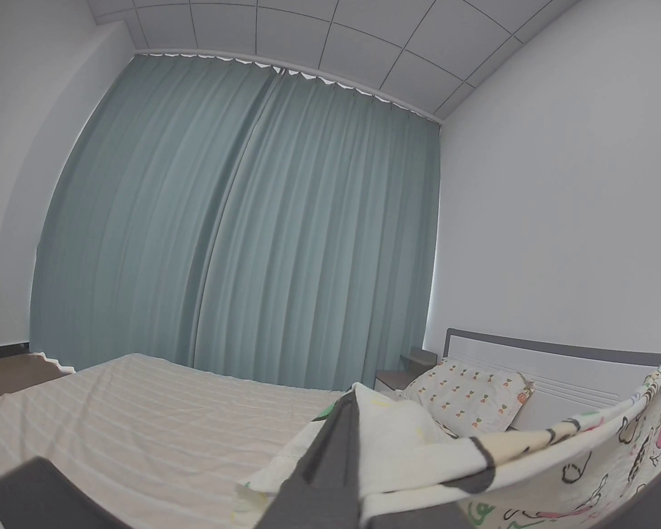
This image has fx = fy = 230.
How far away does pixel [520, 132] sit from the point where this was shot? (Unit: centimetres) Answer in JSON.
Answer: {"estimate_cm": 105.4}
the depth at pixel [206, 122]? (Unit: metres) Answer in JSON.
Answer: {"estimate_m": 1.598}
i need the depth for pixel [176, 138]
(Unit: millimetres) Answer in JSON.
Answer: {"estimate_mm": 1534}
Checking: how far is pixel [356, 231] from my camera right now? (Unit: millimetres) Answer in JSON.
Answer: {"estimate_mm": 1729}
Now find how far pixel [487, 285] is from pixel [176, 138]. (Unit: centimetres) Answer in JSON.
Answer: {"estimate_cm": 241.8}
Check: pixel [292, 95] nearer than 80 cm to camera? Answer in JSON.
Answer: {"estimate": false}
